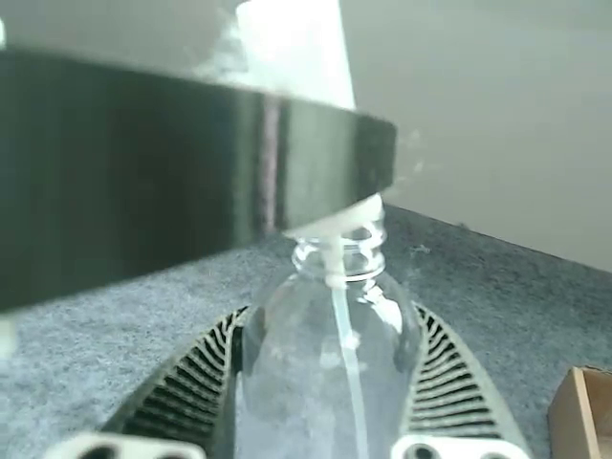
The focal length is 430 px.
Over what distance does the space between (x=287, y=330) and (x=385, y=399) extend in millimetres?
26

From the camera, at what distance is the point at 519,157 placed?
0.416 metres

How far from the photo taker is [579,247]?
43.1 cm

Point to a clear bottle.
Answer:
(331,348)

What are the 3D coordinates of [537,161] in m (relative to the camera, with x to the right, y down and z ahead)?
(0.210, -0.065, 0.412)

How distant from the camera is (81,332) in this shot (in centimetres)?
27.4

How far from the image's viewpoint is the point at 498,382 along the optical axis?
290mm

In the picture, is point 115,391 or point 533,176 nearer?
point 115,391

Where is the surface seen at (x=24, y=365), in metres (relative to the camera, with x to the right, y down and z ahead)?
(-0.168, 0.078, 0.248)

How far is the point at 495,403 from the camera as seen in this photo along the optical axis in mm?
82

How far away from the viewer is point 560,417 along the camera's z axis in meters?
0.250

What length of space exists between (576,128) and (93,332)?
42.2cm

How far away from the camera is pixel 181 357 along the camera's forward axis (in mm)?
94

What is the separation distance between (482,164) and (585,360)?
0.657ft

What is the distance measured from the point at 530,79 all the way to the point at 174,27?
0.385 m

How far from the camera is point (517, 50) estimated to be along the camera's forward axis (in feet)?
1.242

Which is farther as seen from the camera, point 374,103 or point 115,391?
point 374,103

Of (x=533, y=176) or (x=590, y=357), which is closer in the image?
(x=590, y=357)
